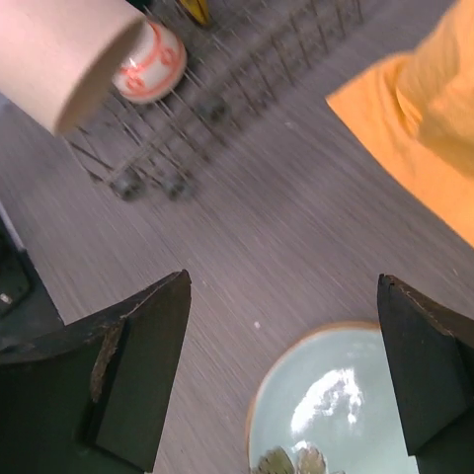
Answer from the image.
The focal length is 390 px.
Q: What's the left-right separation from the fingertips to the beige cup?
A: Left 112 mm
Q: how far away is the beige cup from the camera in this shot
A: About 185 mm
